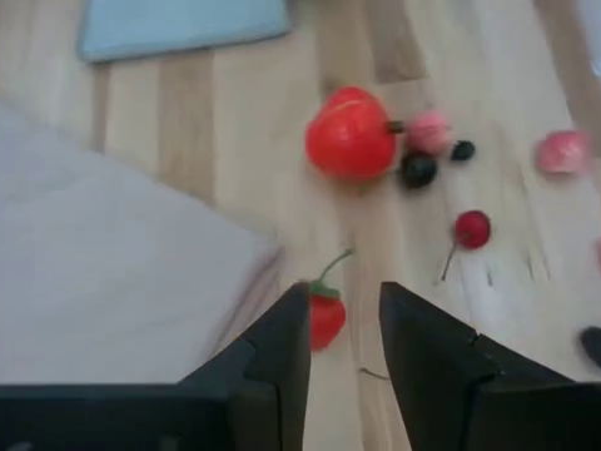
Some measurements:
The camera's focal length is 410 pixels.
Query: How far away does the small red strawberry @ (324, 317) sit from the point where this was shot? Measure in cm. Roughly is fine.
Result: Roughly 23cm.
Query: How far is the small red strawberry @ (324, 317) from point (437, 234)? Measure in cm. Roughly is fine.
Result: They're about 10cm apart.
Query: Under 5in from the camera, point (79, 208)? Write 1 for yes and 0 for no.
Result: 0
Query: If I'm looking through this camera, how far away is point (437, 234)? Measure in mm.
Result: It's roughly 269mm from the lens.
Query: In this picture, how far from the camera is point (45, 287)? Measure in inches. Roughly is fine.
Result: Point (45, 287) sits about 11in away.
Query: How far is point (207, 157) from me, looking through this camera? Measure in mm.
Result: 310mm or so.
